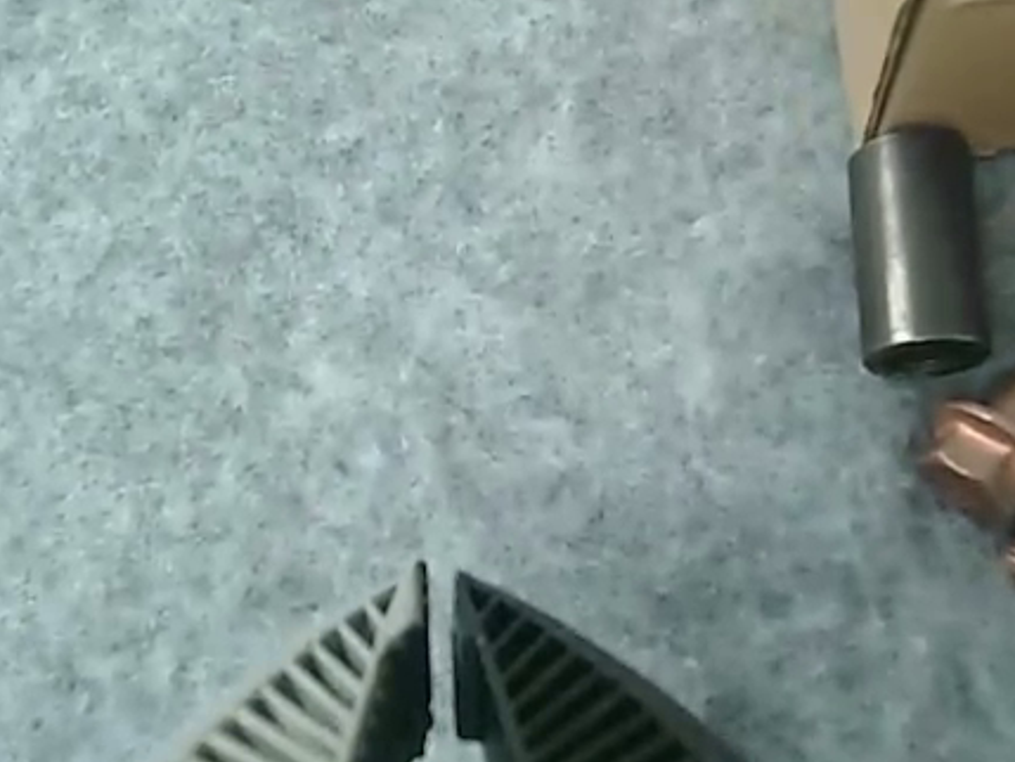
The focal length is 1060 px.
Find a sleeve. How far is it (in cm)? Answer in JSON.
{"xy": [912, 249], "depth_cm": 15.4}
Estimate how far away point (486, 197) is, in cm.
17.8
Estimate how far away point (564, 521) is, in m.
0.161
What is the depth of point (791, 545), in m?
0.155
